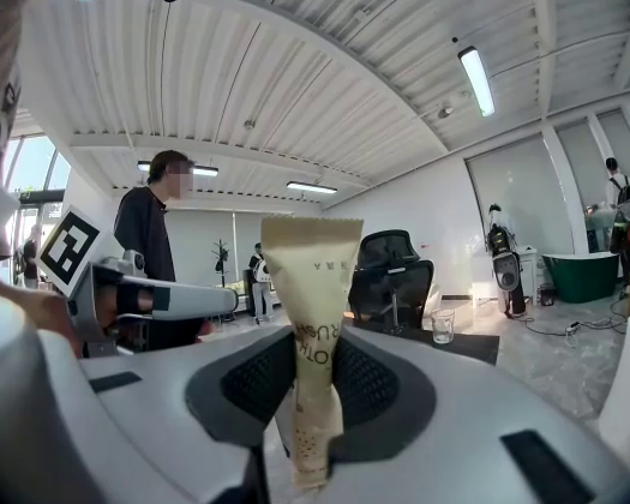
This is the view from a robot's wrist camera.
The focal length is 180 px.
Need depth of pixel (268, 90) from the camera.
about 4.8 feet
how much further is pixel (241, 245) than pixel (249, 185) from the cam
about 1.9 feet
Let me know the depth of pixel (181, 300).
about 0.4 feet
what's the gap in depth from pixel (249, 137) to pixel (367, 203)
about 7.1 feet
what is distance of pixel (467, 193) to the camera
about 8.6 feet
